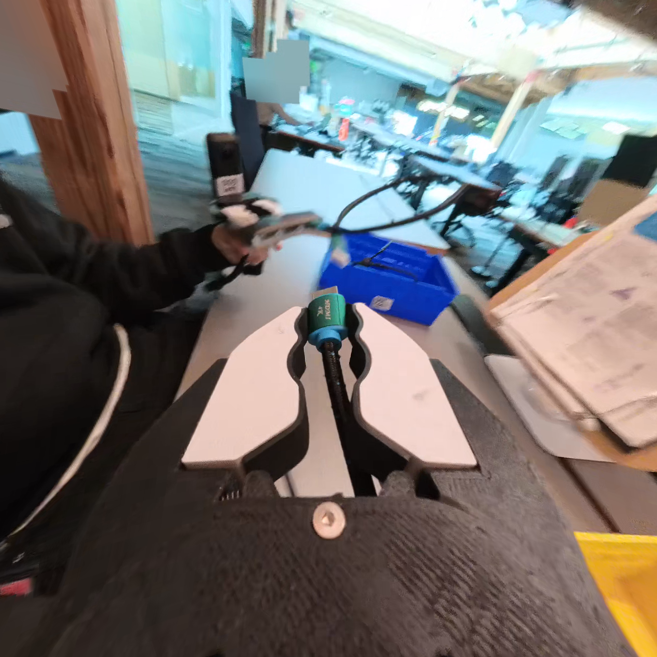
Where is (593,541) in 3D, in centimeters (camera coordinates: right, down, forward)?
(23.7, 19.1, 24.7)

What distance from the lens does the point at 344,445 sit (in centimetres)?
9.3

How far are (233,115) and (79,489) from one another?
4.506 feet

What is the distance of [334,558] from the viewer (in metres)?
0.045

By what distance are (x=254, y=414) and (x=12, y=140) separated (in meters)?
4.216

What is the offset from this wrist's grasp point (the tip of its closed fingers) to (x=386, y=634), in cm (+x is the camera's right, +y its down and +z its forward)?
(0.8, 5.1, -10.6)

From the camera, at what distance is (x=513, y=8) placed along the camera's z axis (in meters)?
3.890

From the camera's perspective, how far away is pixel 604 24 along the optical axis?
13.069 feet

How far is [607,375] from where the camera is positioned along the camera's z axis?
379mm

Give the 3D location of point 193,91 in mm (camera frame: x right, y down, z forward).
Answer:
(-2255, -3943, 4593)

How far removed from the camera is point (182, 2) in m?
3.953

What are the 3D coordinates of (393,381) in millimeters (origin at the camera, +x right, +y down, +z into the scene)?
(20, 16, 85)

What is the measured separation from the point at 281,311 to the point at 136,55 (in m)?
5.814

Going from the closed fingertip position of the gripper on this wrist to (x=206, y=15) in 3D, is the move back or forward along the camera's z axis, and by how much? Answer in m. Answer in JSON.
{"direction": "forward", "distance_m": 4.209}

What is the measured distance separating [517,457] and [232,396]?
0.075m

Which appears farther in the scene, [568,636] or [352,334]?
[352,334]

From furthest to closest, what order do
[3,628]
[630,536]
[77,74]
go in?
[77,74] > [630,536] > [3,628]

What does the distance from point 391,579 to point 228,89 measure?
678.8cm

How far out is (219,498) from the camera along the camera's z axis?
5.7 centimetres

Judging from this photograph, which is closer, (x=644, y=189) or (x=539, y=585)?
(x=539, y=585)

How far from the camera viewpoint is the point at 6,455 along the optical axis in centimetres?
24.5

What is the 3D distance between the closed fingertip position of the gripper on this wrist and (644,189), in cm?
216.2

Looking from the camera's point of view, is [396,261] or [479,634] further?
[396,261]

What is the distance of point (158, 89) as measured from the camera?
4.236 metres

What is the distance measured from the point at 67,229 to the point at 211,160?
23.7 centimetres

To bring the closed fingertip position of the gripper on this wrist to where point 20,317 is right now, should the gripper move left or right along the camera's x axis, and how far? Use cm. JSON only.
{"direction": "left", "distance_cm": 31.9}

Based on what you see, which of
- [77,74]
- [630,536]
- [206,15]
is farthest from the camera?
[206,15]
